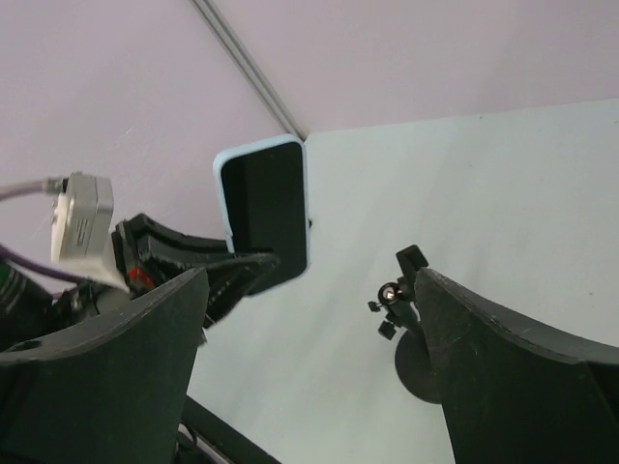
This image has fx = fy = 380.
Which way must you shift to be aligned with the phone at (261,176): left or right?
left
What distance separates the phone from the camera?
about 0.292 m
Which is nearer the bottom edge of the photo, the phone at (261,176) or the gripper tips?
the gripper tips
